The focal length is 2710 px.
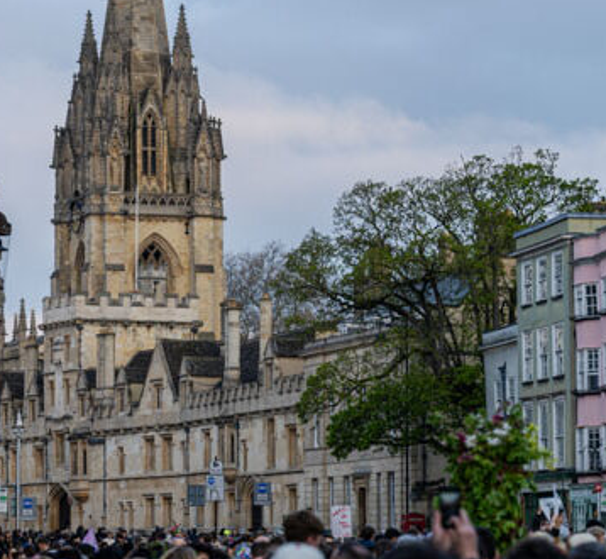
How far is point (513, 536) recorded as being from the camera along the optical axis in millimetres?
19724

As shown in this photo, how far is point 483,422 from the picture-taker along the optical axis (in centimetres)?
2010

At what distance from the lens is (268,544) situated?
22.4 m

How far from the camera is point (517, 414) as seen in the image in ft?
67.6

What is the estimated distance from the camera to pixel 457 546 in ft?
40.2

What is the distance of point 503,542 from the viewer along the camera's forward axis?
64.9ft
